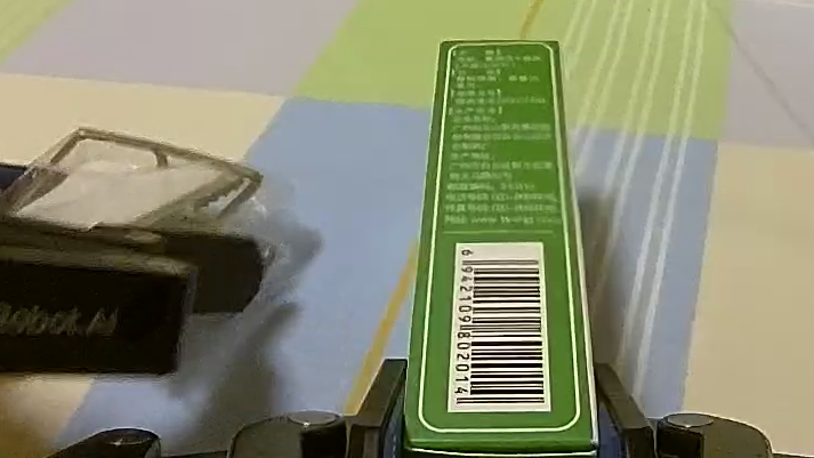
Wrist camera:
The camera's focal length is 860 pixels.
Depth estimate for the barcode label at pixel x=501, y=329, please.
126mm

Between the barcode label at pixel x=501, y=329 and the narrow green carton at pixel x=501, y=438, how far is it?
19mm

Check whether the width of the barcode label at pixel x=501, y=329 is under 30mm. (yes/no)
Yes

